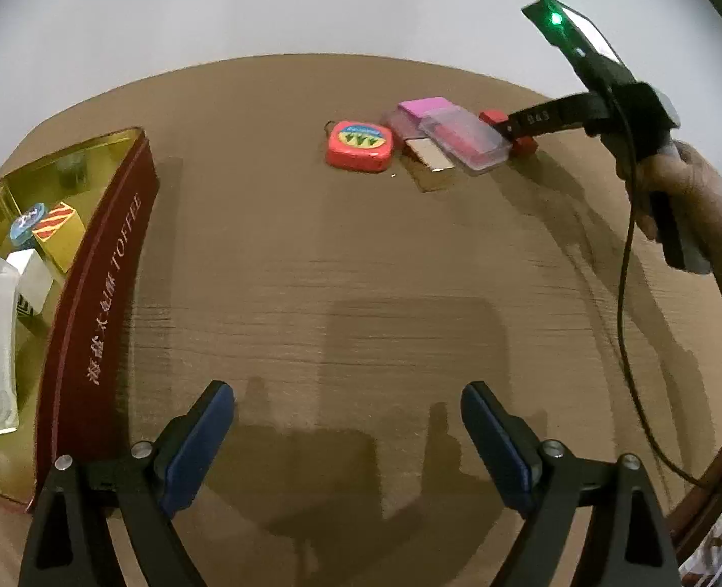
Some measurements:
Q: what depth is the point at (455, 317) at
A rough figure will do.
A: 17 cm, roughly.
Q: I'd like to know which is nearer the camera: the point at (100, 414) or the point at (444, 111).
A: Pretty sure it's the point at (100, 414).
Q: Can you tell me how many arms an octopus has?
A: An octopus has eight arms.
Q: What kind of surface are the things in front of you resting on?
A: A brown tabletop
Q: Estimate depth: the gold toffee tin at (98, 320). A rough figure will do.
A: I'd estimate 11 cm.
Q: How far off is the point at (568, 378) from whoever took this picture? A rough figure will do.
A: Roughly 16 cm from the viewpoint.
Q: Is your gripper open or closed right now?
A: My gripper is open, with a wide gap between its two fingers.
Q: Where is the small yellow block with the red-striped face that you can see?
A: In the toffee tin on the left
